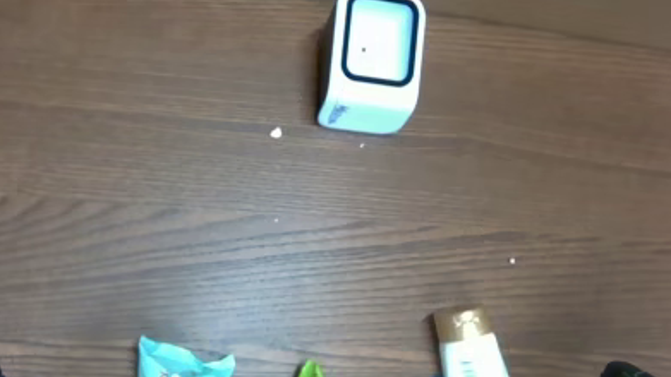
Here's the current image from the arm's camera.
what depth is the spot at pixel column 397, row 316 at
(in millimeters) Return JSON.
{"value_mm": 533}
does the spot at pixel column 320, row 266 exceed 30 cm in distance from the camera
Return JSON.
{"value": true}
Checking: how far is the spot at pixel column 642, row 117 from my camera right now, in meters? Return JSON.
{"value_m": 0.701}
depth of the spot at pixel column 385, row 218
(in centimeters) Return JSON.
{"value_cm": 56.0}
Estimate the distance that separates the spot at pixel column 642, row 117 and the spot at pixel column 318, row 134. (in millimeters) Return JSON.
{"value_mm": 413}
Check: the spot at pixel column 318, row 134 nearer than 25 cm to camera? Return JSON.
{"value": false}
